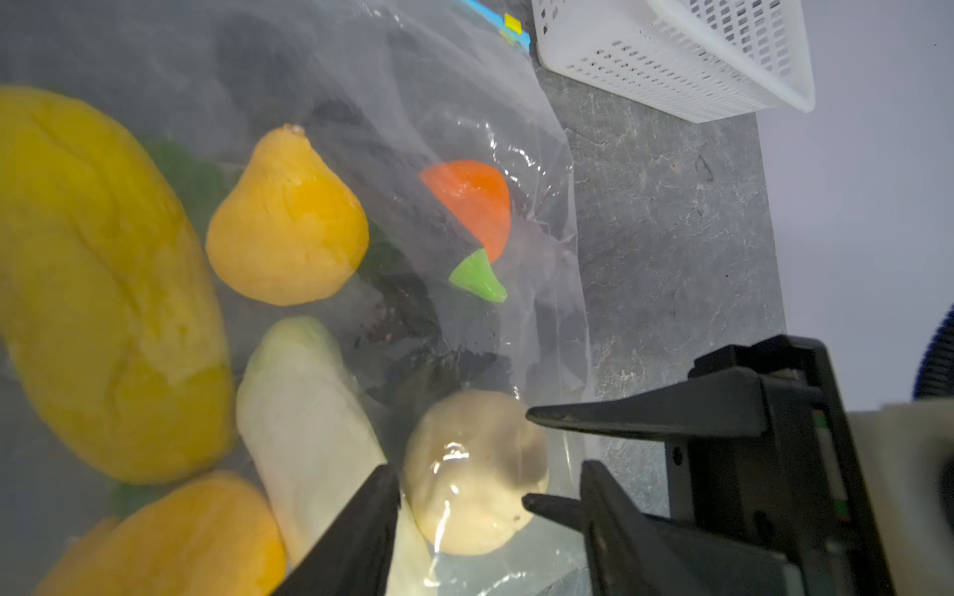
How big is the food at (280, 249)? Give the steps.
Real size ~ 5.5 cm
Opposite edges: (251, 298), (329, 169)
Size in pixels = sqrt((329 - 251)**2 + (298 - 169)**2) = 151 px
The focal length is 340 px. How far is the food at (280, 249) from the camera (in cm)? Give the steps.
Distance from the camera = focal length * real size / size in pixels = 340 * 5.5 / 151 = 12.4 cm
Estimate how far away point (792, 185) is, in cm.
59.2
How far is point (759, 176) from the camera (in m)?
0.550
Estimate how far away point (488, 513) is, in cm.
13.8
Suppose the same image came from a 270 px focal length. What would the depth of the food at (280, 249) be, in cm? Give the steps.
Distance from the camera = focal length * real size / size in pixels = 270 * 5.5 / 151 = 9.8 cm
